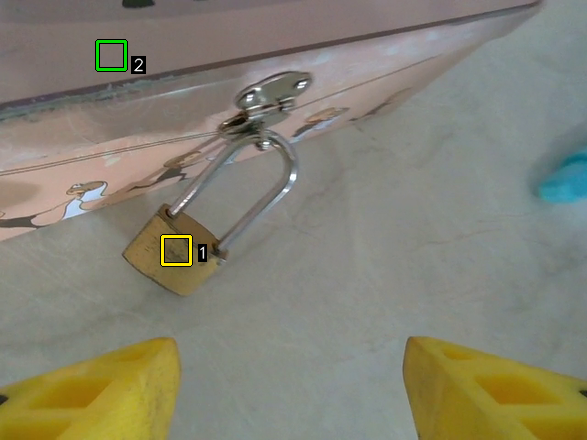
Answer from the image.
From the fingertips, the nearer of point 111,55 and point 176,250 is point 176,250.
